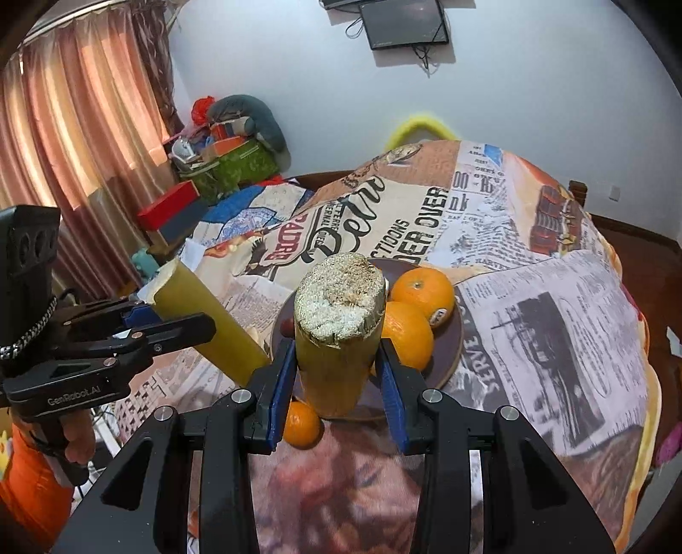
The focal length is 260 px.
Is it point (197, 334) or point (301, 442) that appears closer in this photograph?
point (197, 334)

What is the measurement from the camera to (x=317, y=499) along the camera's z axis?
0.15 meters

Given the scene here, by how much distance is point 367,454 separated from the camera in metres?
0.17

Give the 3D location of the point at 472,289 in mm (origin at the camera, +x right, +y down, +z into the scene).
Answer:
(153, 7, 264)

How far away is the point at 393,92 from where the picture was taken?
3.583 ft

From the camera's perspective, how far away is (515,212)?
0.36 metres

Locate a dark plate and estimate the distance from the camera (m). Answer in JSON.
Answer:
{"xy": [448, 354], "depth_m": 0.215}

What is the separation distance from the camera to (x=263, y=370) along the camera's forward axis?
9.3 centimetres

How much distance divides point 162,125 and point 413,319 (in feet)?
7.04

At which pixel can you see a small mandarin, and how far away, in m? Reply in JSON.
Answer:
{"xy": [301, 424], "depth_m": 0.179}

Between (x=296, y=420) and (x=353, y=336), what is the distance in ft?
0.44

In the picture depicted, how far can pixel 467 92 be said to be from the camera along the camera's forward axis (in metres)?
0.93

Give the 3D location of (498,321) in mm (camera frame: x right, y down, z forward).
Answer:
(168, 40, 230)

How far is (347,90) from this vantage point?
3.848 feet

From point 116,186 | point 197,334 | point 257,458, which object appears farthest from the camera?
point 116,186

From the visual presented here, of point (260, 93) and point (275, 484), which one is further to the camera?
point (260, 93)

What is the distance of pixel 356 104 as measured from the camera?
4.004ft

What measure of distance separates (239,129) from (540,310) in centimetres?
172.8

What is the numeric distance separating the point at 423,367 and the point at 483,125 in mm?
1389
